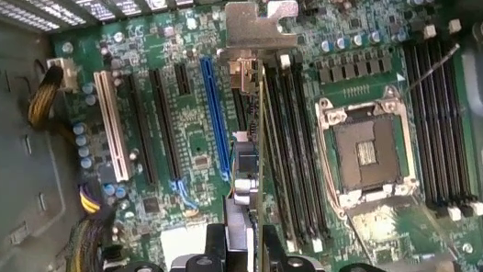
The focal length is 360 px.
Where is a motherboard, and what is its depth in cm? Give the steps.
Pixel: (366, 149)
Opposite edges: (80, 165), (466, 112)
Size in the image = √((466 − 80)² + (165 − 112)²) = 390 px
Real size ≈ 31.6 cm
Depth = focal length × real size ÷ size in the image = 360 × 31.6 ÷ 390 = 29.2 cm
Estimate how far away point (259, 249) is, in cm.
12.6
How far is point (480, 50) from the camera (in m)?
0.28
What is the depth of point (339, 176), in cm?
29.7
